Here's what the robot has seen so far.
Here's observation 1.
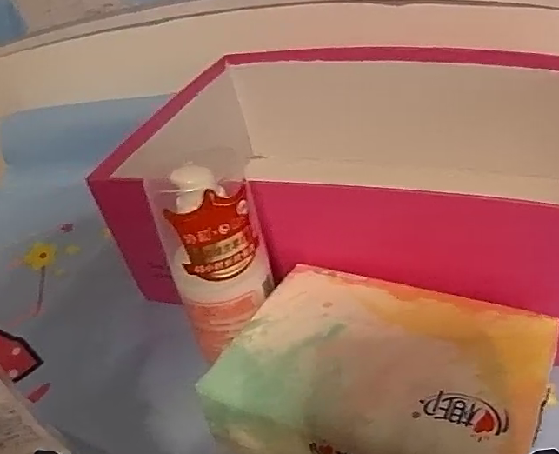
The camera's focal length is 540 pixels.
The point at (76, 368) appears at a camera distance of 295 mm.
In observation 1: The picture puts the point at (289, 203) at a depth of 238 mm.
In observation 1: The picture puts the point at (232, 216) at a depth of 217 mm.
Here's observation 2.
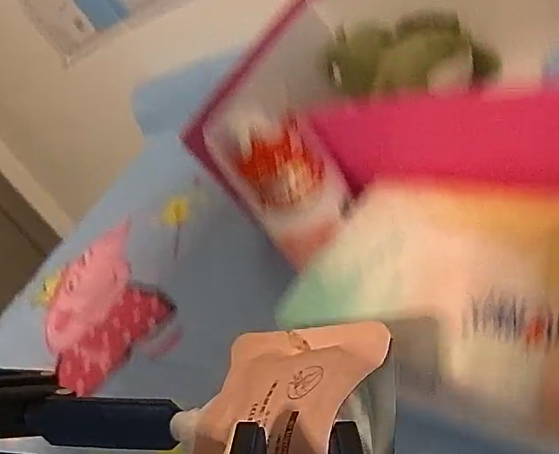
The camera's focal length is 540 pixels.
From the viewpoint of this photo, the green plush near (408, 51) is 321 mm away.
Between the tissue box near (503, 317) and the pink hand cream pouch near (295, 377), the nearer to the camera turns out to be the pink hand cream pouch.
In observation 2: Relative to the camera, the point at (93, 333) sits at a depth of 400 mm.
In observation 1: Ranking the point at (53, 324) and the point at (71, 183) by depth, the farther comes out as the point at (71, 183).
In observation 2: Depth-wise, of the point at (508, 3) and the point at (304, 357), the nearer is the point at (304, 357).
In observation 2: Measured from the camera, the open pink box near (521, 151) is 192 mm away.
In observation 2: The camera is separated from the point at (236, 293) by 340 mm.
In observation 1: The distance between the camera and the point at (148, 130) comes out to 333 mm.
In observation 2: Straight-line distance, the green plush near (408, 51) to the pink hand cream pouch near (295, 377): 255 mm.
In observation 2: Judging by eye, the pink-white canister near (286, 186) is 232 mm from the camera.
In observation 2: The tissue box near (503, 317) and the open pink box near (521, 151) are 72 mm apart.
